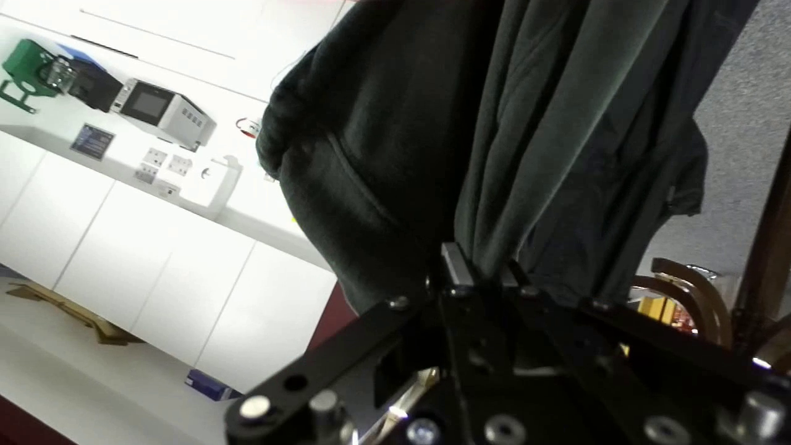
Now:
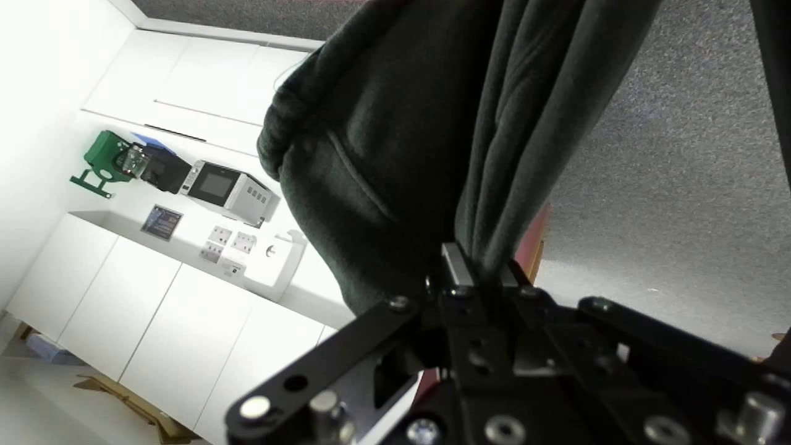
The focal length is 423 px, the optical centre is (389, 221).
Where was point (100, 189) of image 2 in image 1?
[23, 103]
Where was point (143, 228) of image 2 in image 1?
[73, 147]
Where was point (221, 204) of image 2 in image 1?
[155, 123]
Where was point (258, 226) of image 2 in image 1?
[194, 150]
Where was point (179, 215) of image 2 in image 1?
[111, 135]
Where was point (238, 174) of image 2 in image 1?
[173, 95]
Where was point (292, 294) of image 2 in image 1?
[228, 215]
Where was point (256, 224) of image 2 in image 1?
[191, 148]
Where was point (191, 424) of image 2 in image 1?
[128, 327]
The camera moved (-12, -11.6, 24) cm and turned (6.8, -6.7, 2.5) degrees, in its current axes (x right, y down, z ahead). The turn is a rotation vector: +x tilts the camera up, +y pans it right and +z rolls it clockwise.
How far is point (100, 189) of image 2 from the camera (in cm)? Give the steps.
Same point in image 1: (23, 103)
Lens distortion: small
Without the rotation = (23, 103) rotated by (-6.8, 6.7, -2.5) degrees = (105, 177)
Shift in y = 177 − 189 = -12 px
Pixels from centre = 177 − 221 = -44 px
Depth = (focal length × move down − pixels from centre × move ahead) / shift = (423 × (-11.6) − (-44) × 24) / (-12) = (-4906.8 − (-1056)) / (-12) = -3850.8 / (-12) = 320.9 cm
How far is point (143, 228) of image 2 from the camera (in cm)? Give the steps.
Same point in image 1: (73, 147)
Lens distortion: small
Without the rotation = (73, 147) rotated by (-6.8, 6.7, -2.5) degrees = (146, 213)
Shift in y = 213 − 228 = -15 px
Pixels from centre = 213 − 221 = -8 px
Depth = (focal length × move down − pixels from centre × move ahead) / shift = (423 × (-11.6) − (-8) × 24) / (-15) = (-4906.8 − (-192)) / (-15) = -4714.8 / (-15) = 314.3 cm
